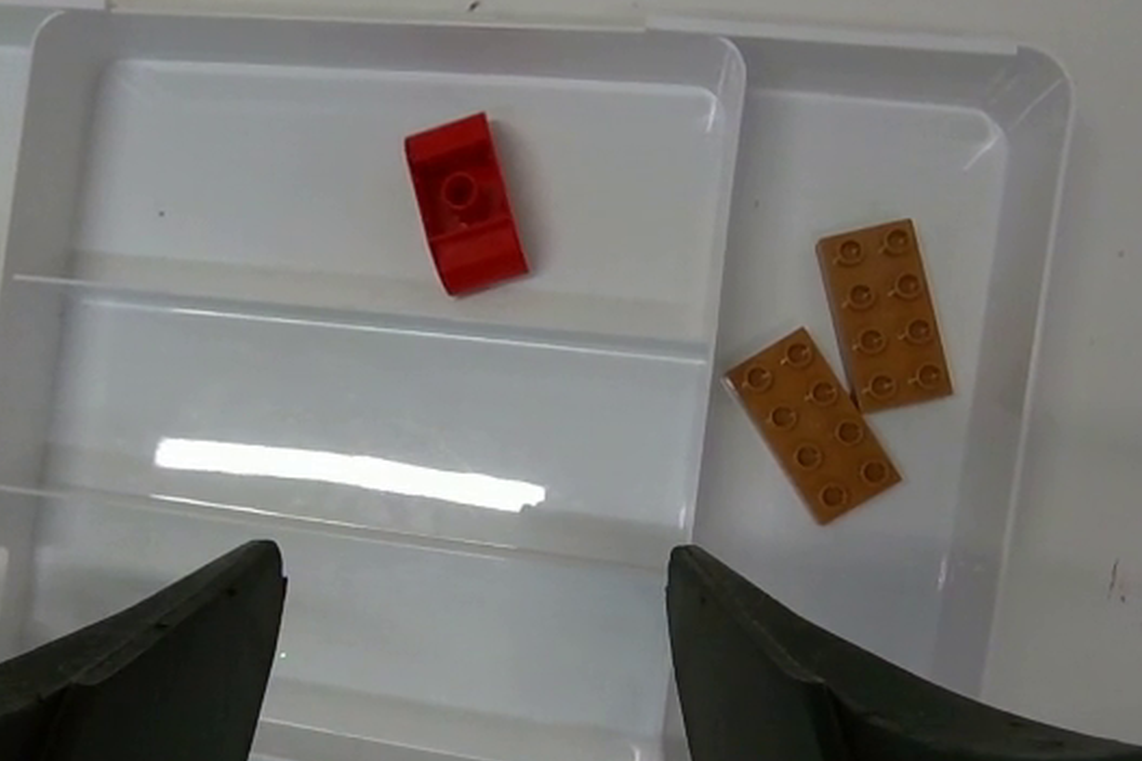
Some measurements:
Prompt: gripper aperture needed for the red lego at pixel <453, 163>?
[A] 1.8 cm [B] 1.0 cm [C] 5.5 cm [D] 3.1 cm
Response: D

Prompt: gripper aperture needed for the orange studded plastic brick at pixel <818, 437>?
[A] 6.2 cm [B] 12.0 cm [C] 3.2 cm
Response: C

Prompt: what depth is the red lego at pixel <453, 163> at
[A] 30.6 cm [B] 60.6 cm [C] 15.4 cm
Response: A

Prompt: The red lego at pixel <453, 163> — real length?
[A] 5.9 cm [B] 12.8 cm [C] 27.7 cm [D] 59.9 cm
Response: A

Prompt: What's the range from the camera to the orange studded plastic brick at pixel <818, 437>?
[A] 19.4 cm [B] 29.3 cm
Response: B

